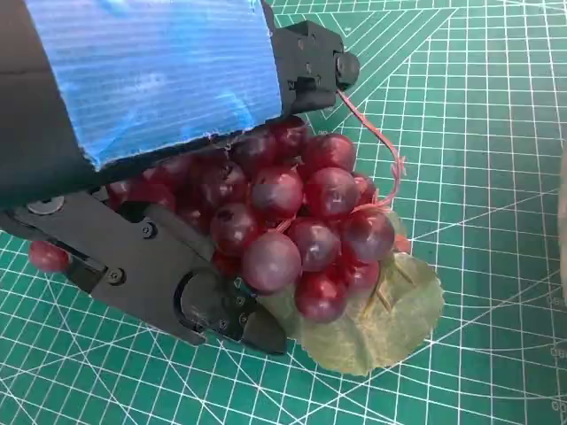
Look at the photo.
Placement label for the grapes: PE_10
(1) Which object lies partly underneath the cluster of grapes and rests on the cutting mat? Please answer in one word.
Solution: Leaf
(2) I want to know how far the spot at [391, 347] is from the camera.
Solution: From the lens, the spot at [391, 347] is about 113 mm away.
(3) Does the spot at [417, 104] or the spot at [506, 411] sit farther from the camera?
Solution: In terms of distance to the camera, between the spot at [417, 104] and the spot at [506, 411] the larger belongs to the spot at [417, 104].
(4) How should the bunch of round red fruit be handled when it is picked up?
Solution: It should be gripped gently and supported from beneath so that the individual pieces are not pulled loose.
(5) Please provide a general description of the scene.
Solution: A bunch of dark red grapes with a pale green leaf and a pinkish stem lies on a green cutting mat marked with white grid lines. A black gripper, with a piece of blue tape attached to it, extends over the grapes from the left side of the view.
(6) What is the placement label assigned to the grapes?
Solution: The placement label assigned to the grapes is PE_10.
